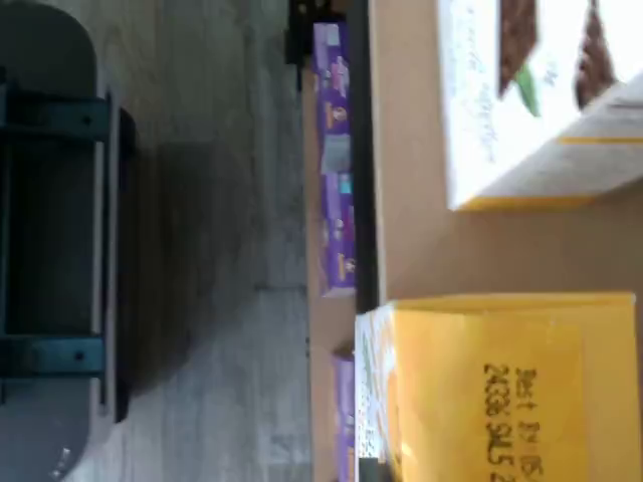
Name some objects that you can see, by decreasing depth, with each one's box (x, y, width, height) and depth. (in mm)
purple box: [313, 23, 43, 273]; 728 mm
purple box: [334, 353, 21, 129]; 682 mm
white cardboard box: [439, 0, 204, 210]; 158 mm

